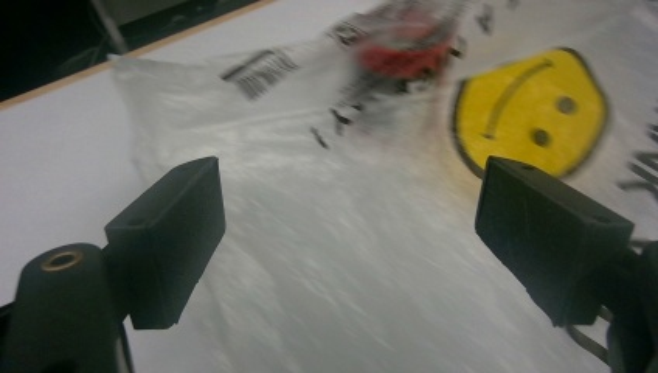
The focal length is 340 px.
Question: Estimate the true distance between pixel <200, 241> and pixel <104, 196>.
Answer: Estimated: 19.2cm.

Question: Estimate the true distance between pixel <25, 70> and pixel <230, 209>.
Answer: Estimated: 166.3cm.

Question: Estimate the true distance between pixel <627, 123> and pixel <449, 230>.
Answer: Estimated: 17.8cm.

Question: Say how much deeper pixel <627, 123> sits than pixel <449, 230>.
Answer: By about 5.3cm.

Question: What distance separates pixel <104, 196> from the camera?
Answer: It's about 23.5cm away.

